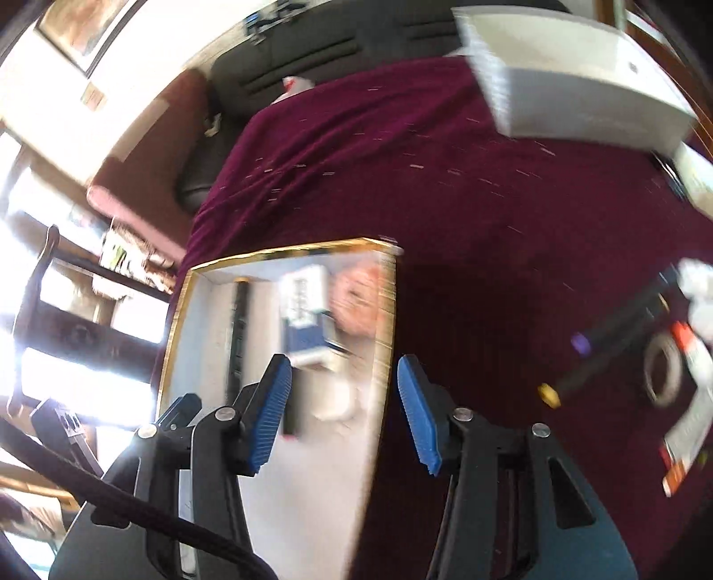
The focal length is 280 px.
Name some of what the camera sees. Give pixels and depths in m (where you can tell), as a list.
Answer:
- tape roll [664, 370]
- pink plush [357, 299]: 0.194 m

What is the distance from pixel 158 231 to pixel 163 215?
0.257ft

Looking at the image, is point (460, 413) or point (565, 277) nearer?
point (460, 413)

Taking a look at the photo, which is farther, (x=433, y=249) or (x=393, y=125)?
(x=393, y=125)

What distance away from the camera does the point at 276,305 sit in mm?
255

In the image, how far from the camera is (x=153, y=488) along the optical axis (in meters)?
0.044

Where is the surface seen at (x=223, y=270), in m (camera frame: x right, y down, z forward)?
(-0.125, -0.024, 0.268)

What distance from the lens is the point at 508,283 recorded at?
0.181 metres

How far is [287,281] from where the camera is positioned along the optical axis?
222mm

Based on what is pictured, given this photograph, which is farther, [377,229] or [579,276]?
[377,229]

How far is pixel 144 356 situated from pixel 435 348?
2.182ft

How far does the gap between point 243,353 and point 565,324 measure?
0.921ft

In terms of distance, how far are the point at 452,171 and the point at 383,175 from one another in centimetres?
7.1

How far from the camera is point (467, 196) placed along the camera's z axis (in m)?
0.219

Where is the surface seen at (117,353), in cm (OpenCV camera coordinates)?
(-53.4, 14.1, 47.7)

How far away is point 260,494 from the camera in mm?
192

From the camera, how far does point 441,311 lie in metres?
0.196

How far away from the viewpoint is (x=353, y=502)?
0.538ft
